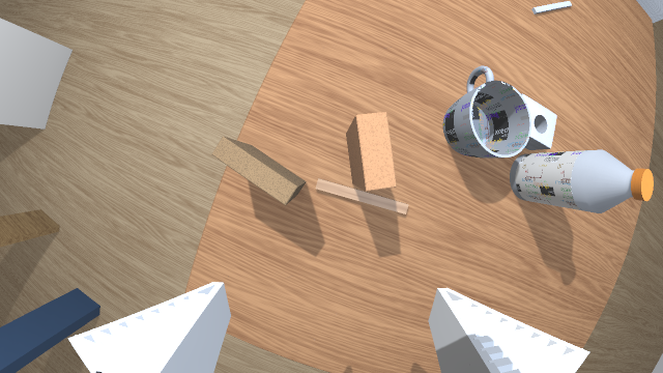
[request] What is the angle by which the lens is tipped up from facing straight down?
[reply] 3°.
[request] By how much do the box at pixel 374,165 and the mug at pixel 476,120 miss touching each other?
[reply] 97 mm.
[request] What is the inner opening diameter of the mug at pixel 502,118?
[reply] 79 mm.
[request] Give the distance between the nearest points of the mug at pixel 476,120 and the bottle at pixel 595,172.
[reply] 46 mm.
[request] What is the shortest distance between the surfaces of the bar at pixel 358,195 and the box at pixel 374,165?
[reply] 5 mm.
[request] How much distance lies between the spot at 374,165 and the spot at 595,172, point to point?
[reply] 229 mm.
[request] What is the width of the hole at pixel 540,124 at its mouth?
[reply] 25 mm.
